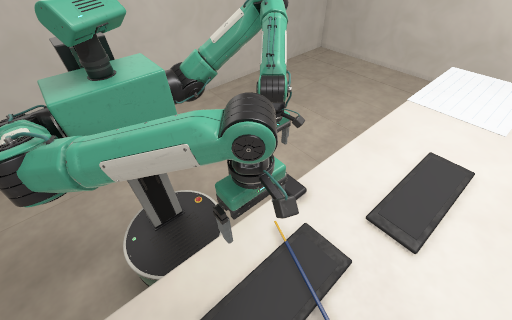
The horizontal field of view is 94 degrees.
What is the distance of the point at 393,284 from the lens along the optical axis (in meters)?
0.706

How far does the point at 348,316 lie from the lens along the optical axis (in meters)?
0.651

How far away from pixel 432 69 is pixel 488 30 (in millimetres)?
619

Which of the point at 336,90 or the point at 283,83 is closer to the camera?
the point at 283,83

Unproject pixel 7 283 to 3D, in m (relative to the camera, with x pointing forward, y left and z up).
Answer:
(1.477, 1.520, -0.755)

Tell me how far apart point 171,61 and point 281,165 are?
2747mm

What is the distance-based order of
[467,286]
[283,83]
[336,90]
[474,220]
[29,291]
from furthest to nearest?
[336,90], [29,291], [474,220], [467,286], [283,83]

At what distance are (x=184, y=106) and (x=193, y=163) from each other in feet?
9.186

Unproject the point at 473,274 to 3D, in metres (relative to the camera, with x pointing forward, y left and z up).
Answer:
(0.719, -0.648, -0.341)

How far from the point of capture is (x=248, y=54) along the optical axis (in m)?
3.329

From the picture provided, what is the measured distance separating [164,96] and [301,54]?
370.8cm

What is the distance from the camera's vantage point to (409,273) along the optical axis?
72.7cm

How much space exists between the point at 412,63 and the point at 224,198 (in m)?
3.875

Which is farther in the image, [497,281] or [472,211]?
[472,211]

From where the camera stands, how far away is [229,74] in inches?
129.81

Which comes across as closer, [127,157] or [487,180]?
[127,157]

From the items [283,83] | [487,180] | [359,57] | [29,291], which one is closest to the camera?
[283,83]

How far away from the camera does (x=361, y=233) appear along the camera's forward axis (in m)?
0.825

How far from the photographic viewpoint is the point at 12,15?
5.822 feet

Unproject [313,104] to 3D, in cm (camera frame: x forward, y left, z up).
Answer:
(286.4, -68.2, 65.8)

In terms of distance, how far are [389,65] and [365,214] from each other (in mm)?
3423

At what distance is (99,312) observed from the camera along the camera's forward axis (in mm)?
1349

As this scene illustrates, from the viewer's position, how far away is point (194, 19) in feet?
8.606
